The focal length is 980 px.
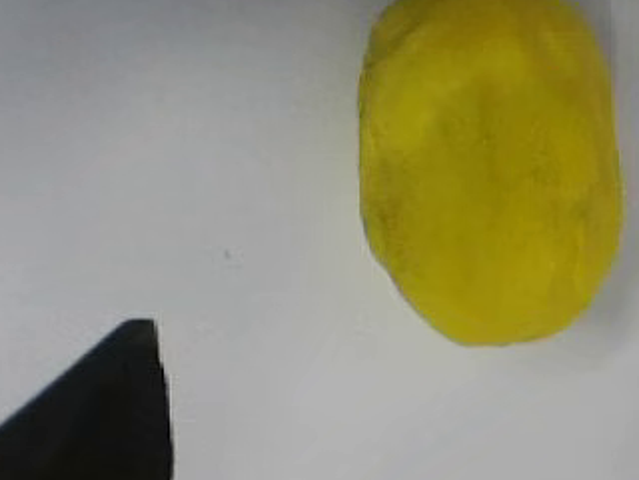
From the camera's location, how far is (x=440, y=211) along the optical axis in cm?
16.4

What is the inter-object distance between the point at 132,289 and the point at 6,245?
2.7 centimetres

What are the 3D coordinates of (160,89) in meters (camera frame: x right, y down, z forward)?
(-0.032, -0.031, 0.204)

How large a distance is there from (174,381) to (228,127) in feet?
0.17

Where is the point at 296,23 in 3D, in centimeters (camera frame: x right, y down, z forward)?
(-0.5, -4.5, 20.2)

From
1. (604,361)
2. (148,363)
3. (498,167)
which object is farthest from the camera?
(604,361)

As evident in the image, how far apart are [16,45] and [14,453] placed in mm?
134

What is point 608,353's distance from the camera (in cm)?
19.9

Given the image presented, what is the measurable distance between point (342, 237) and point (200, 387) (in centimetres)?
4.1

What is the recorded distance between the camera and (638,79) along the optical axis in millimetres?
198

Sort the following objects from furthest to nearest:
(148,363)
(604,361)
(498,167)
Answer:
(604,361), (498,167), (148,363)

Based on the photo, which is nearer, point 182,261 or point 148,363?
point 148,363

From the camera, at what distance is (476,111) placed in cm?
15.8

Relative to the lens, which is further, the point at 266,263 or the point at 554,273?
the point at 266,263

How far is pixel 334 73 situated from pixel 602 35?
5.6cm

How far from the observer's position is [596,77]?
0.16m

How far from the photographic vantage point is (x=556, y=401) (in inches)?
7.86

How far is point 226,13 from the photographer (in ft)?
0.67

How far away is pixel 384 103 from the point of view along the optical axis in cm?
17.1

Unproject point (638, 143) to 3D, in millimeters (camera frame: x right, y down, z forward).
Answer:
(66, -20, 198)

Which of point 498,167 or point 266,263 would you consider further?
point 266,263

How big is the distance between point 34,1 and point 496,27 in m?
0.10

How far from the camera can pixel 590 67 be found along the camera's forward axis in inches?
6.19
